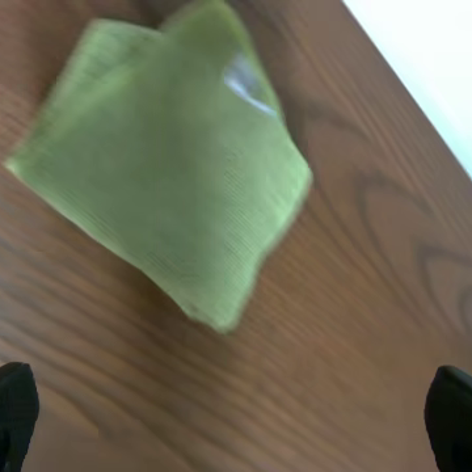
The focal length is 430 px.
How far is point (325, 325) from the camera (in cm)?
34.9
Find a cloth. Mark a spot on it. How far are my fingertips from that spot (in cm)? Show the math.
Where the fingertips would meet: pixel (223, 387), depth ~ 9.5 cm
Cloth: pixel (165, 157), depth ~ 26.4 cm
Ahead = object depth - fingertip depth = 26.4 - 9.5 = 16.9 cm
Right of the fingertips ~ -3.7 cm
Down from the fingertips ~ -8.3 cm
Total distance = sqrt(ahead**2 + right**2 + down**2) = sqrt(16.9**2 + (-3.7)**2 + (-8.3)**2) = 19.2 cm
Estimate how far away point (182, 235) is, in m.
0.275
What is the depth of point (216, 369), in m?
0.298
